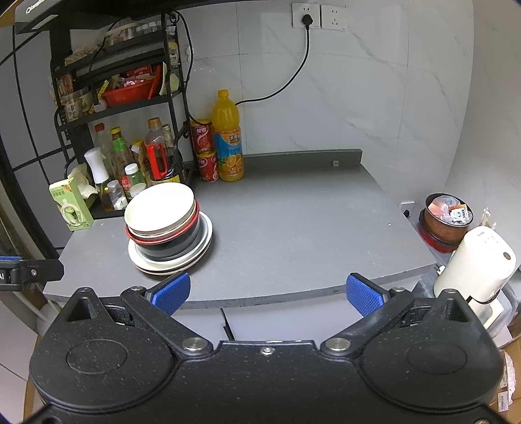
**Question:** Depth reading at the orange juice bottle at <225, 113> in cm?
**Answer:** Approx. 62.8cm

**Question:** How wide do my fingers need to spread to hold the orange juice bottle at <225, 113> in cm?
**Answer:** Approx. 7.7cm

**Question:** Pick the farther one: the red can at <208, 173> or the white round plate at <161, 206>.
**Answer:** The red can

